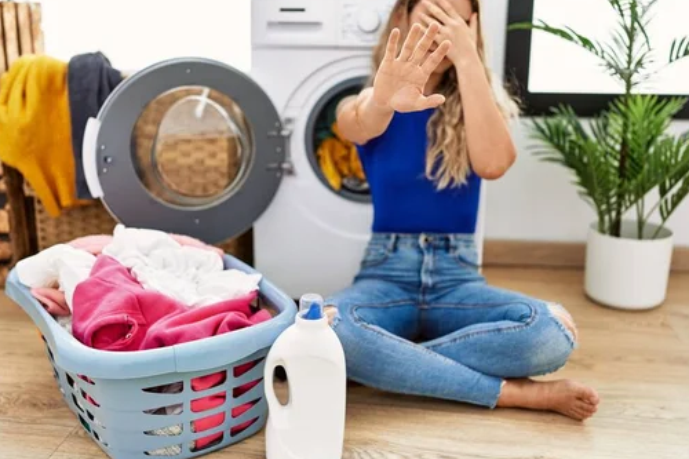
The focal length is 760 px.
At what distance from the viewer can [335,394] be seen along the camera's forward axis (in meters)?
1.28

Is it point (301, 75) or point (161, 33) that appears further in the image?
point (161, 33)

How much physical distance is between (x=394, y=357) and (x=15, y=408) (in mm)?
762

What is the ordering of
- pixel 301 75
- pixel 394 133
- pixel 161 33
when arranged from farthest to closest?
pixel 161 33 > pixel 301 75 > pixel 394 133

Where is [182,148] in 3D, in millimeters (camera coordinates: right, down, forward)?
(-421, -212, 1966)

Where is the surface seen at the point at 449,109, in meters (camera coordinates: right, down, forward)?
(0.22, -0.25, 1.60)

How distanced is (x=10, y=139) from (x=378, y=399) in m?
1.20

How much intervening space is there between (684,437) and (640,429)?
0.26ft

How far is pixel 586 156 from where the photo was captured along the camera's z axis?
205cm

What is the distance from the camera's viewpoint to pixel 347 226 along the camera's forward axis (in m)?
2.02

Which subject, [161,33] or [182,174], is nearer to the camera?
[182,174]

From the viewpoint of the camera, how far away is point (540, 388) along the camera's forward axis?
59.3 inches

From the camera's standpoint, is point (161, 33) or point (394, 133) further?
point (161, 33)

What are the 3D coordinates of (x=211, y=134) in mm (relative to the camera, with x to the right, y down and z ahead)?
(-347, -248, 1972)

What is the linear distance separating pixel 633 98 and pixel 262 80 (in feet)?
3.25

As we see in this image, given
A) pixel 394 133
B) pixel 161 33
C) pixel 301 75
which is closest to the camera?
pixel 394 133

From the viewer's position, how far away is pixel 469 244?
5.49 ft

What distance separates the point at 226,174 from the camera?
200 cm

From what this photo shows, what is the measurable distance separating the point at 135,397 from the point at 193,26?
147 centimetres

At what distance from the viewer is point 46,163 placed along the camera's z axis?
205 cm

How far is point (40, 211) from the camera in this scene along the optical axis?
2.17 meters

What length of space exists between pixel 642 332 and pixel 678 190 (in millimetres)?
428

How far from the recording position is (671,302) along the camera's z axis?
2.18 m
